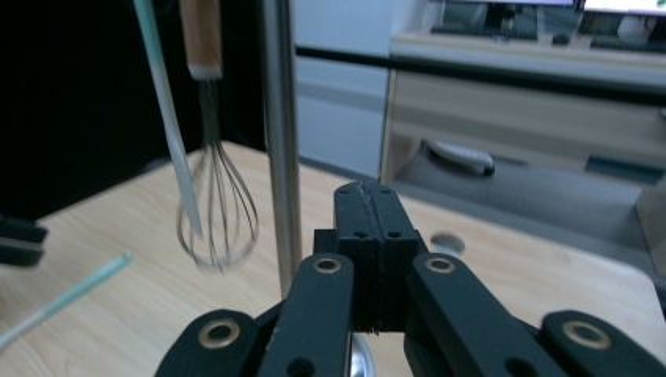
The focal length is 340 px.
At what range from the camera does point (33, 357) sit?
0.33 metres

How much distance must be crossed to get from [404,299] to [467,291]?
2.2 cm

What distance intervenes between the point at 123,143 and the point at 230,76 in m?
0.56

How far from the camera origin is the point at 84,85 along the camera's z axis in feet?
4.27

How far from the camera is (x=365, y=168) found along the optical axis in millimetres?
1738

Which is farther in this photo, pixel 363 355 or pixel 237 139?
pixel 237 139

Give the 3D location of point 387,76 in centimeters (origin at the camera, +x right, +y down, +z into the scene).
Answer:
(23.6, -48.3, 146.9)

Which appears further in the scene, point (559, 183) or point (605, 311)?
point (559, 183)

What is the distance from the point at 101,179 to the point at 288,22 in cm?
163.8

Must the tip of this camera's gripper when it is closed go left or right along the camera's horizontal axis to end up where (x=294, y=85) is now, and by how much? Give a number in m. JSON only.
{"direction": "left", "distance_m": 0.030}

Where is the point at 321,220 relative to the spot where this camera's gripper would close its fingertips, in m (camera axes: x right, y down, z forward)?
(-0.026, 0.044, 0.423)

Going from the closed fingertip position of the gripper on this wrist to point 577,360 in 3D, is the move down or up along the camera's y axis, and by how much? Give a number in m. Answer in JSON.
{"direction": "down", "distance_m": 0.018}

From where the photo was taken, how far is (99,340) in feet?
1.14

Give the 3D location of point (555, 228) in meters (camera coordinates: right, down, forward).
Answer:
(0.976, 0.177, 1.485)

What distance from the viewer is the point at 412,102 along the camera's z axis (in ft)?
4.94

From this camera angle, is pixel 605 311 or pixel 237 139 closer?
pixel 605 311

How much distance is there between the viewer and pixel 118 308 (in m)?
0.38

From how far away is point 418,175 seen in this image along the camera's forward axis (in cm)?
189.2

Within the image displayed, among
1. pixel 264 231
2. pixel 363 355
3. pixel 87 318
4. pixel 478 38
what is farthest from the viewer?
pixel 478 38

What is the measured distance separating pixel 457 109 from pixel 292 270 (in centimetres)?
134.1

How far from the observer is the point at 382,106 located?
154.2cm

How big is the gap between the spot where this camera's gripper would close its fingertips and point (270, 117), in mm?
105

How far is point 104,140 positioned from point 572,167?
1.88 metres

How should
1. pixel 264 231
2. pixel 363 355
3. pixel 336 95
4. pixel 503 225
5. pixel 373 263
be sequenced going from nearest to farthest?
pixel 373 263
pixel 363 355
pixel 264 231
pixel 503 225
pixel 336 95

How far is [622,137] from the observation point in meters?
1.15

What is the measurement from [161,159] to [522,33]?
175.0 centimetres

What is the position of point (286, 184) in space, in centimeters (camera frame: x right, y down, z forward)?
(-2.9, -0.2, 21.6)
